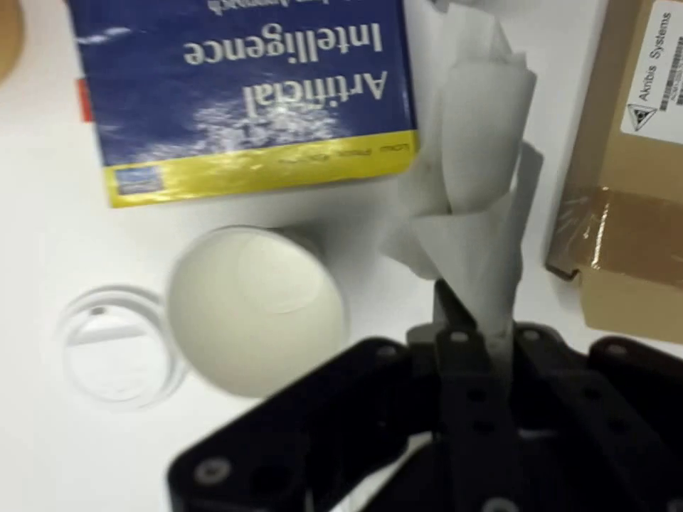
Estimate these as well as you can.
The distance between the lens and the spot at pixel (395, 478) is 8.7 cm.
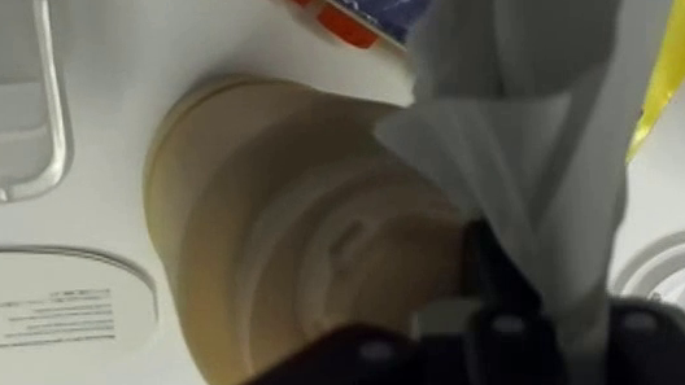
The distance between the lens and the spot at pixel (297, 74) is 42.0 cm.
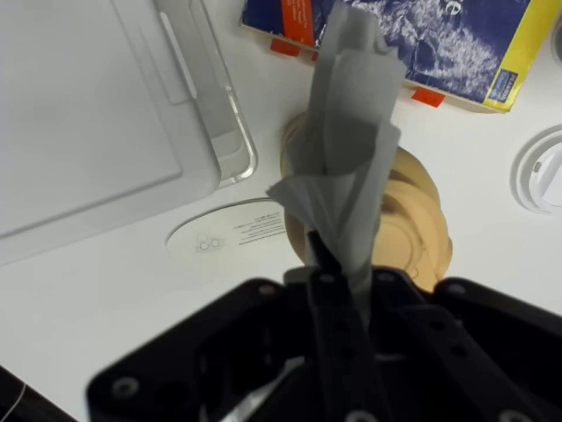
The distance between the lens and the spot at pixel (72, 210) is 32.8 cm.
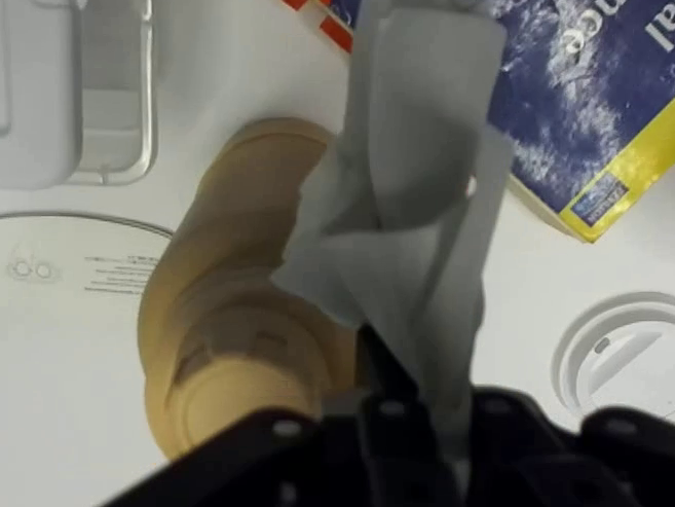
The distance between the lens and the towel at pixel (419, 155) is 15.1 cm.
